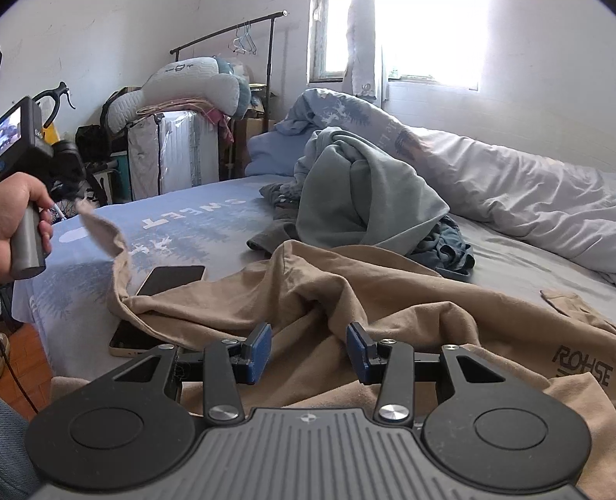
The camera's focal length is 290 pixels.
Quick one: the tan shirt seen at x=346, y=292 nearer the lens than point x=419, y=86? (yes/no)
yes

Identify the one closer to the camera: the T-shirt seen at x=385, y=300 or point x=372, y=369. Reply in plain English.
The nearer to the camera, of the T-shirt seen at x=385, y=300 and point x=372, y=369, is point x=372, y=369.

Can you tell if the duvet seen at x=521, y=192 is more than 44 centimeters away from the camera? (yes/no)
yes

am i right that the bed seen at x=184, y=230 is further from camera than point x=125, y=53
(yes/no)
no

